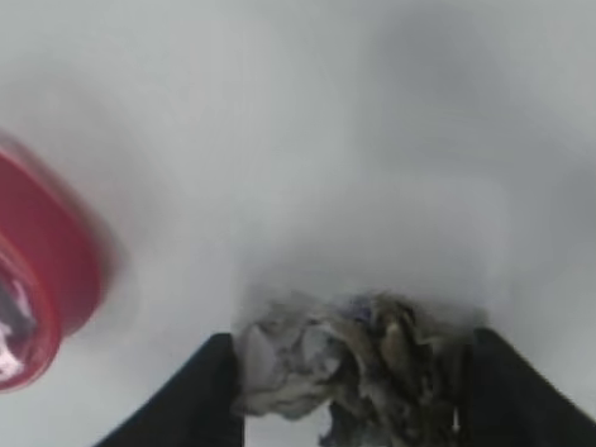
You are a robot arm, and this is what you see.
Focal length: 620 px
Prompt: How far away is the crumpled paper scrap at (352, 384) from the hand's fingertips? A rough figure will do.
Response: From the fingertips, the distance to the crumpled paper scrap at (352, 384) comes to 1 cm.

